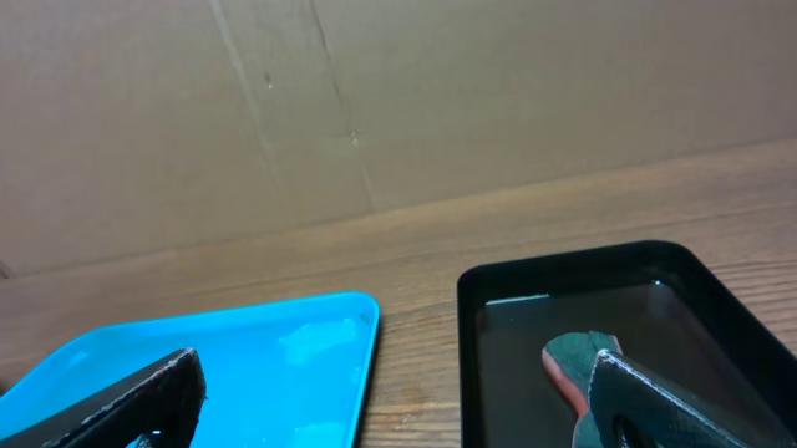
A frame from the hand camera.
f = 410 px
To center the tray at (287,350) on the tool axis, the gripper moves 10.8 centimeters left and 21.0 centimeters down.
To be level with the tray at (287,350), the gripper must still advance 23.9 centimeters.
